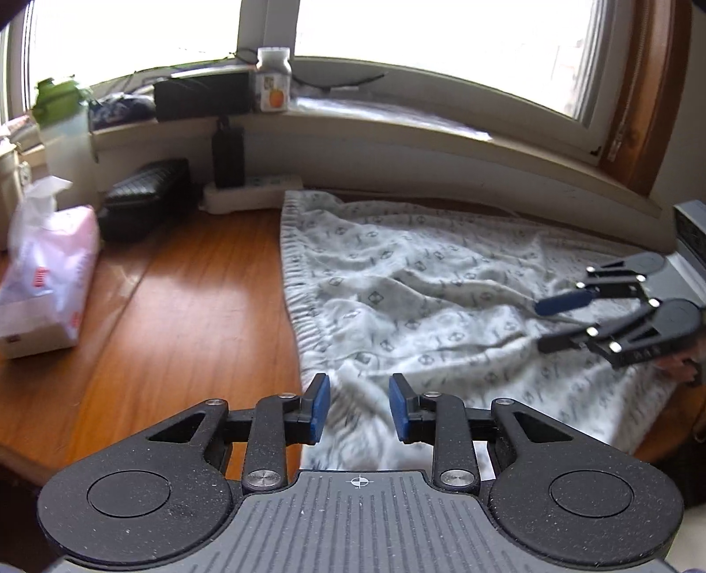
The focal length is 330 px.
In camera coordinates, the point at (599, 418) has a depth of 188 mm.
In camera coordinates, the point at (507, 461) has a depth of 73 mm.
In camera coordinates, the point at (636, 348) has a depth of 170 mm.
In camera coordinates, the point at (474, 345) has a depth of 232 mm.
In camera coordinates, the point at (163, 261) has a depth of 269 mm.
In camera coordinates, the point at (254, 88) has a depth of 308 mm.
